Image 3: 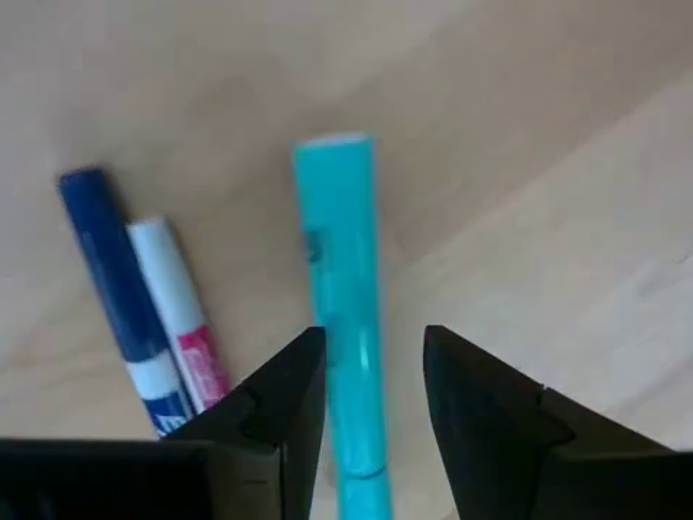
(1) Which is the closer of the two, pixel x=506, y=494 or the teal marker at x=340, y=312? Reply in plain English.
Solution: Of pixel x=506, y=494 and the teal marker at x=340, y=312, the one in front from the camera's view is pixel x=506, y=494.
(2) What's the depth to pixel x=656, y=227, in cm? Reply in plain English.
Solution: From the viewpoint of this photo, pixel x=656, y=227 is 14.8 cm away.
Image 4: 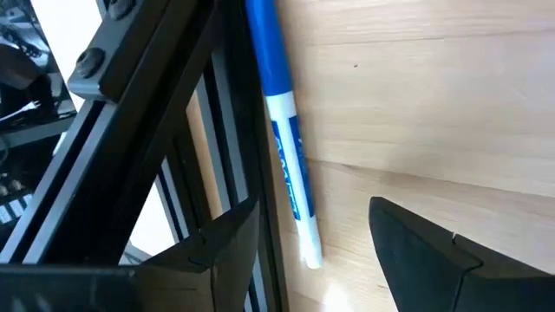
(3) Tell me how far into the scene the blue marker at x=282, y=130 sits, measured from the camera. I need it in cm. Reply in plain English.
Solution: The z-distance from the camera to the blue marker at x=282, y=130 is 11.5 cm.
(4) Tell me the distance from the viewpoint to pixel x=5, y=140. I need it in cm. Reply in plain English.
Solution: The distance between the lens and pixel x=5, y=140 is 97.2 cm.
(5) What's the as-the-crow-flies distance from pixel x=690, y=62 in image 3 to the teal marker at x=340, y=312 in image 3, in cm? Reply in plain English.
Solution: From pixel x=690, y=62 in image 3 to the teal marker at x=340, y=312 in image 3 it is 11.7 cm.
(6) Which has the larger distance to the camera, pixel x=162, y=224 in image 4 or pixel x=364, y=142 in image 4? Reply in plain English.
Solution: Between pixel x=162, y=224 in image 4 and pixel x=364, y=142 in image 4, the greater distance from the camera belongs to pixel x=162, y=224 in image 4.
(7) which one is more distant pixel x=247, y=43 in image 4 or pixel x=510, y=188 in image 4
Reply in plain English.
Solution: Between pixel x=247, y=43 in image 4 and pixel x=510, y=188 in image 4, the more distant from the lens is pixel x=247, y=43 in image 4.
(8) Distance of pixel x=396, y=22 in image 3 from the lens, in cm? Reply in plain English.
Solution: Looking through the camera, pixel x=396, y=22 in image 3 is about 11.0 cm away.
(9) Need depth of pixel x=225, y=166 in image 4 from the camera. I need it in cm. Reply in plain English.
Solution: The distance between the lens and pixel x=225, y=166 in image 4 is 13.2 cm.
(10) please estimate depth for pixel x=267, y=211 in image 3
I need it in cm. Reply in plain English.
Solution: Along the camera's viewing axis, pixel x=267, y=211 in image 3 is 11.7 cm out.
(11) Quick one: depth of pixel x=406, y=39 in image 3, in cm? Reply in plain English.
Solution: From where the picture was taken, pixel x=406, y=39 in image 3 is about 11.2 cm away.
